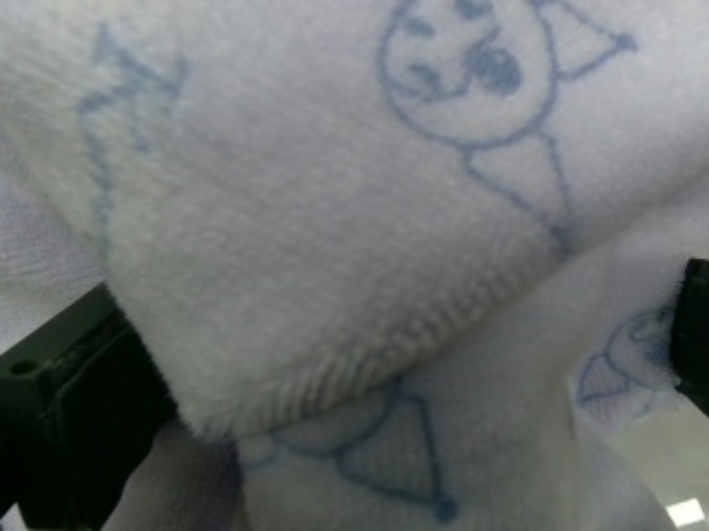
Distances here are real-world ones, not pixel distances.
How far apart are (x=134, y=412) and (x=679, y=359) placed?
0.091m

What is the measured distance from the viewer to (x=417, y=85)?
50 millimetres

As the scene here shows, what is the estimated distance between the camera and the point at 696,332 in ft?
0.255

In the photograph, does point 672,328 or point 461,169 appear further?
point 672,328

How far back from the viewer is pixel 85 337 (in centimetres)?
6.5

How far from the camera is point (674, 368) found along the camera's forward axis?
0.083 meters

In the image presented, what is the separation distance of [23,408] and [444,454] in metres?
0.050

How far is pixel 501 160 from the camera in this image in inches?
1.98

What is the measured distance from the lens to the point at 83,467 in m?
0.062

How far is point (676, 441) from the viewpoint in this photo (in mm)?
91

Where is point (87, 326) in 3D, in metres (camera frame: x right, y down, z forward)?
(-0.037, 0.008, 0.067)

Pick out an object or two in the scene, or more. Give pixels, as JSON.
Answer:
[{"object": "towel", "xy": [355, 222]}]

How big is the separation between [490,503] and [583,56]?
0.175 ft

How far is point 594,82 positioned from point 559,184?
0.47 inches

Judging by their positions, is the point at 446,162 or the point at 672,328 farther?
the point at 672,328

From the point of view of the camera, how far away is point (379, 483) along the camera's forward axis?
57 millimetres

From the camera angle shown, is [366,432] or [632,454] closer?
[366,432]

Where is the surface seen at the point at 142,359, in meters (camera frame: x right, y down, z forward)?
(-0.032, 0.014, 0.074)
